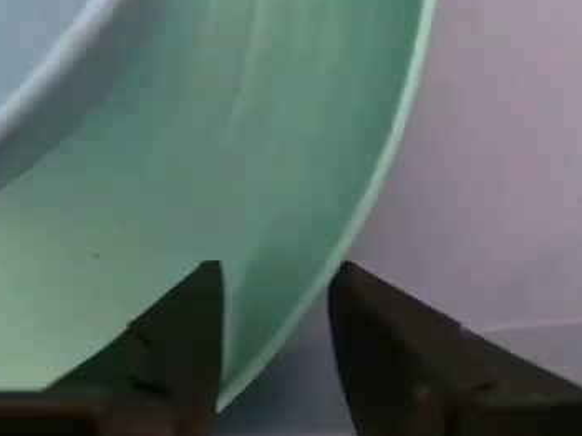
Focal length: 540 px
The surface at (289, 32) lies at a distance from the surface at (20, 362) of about 10 cm.
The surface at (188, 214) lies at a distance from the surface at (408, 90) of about 6 cm.
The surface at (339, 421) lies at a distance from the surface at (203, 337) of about 6 cm.
